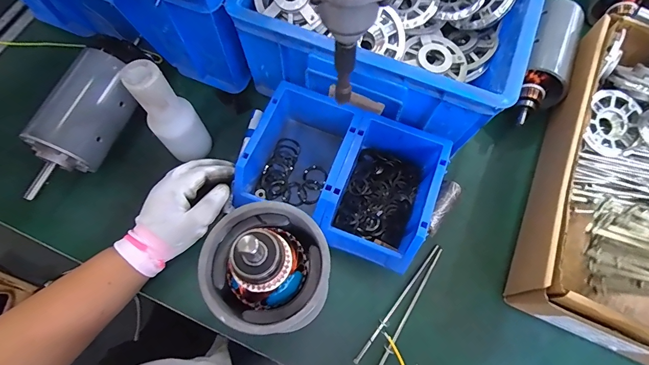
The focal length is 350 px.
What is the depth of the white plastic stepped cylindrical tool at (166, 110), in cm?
40.0
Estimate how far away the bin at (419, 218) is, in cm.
41.2
